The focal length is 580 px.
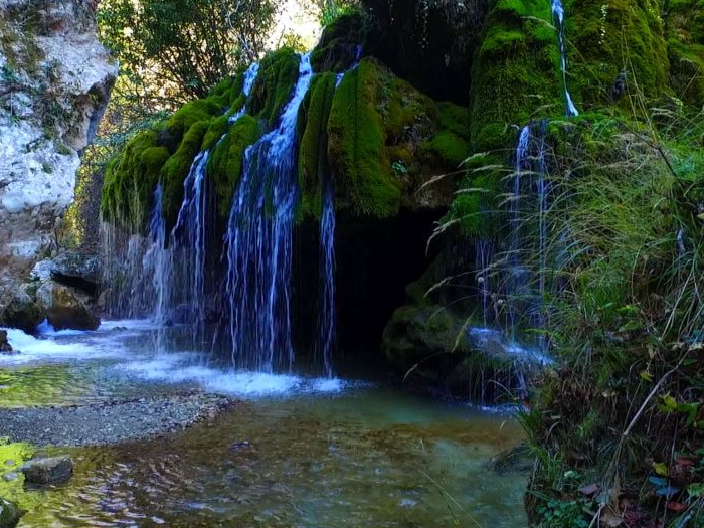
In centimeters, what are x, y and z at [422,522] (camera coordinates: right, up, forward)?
(47, -171, 378)

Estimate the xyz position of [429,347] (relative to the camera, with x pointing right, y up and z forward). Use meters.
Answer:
(1.00, -1.08, 7.40)

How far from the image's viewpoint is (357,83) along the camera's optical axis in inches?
338

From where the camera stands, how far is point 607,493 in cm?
209

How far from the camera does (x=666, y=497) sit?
6.32 ft

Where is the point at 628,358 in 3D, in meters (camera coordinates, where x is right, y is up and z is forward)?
(1.10, -0.38, 2.27)

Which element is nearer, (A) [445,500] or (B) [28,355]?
(A) [445,500]

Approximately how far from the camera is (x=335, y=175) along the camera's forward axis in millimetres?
8315

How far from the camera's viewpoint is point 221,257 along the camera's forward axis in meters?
10.4

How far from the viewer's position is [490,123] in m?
7.88

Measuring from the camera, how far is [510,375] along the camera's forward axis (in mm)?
6726

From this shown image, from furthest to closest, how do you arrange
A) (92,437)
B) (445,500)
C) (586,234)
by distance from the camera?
(92,437), (445,500), (586,234)

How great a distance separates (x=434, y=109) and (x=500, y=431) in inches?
206

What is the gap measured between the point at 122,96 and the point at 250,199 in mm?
12120

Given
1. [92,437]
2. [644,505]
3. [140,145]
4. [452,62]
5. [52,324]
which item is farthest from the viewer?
[52,324]

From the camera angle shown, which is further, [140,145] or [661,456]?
[140,145]

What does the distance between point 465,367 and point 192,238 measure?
5.52 metres

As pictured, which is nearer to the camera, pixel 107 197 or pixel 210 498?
pixel 210 498

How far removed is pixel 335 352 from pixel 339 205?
3199 mm

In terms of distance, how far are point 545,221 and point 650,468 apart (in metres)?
1.82

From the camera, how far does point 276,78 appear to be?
11.3 metres

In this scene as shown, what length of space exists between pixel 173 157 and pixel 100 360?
3882 millimetres

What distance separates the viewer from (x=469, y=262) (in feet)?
24.7
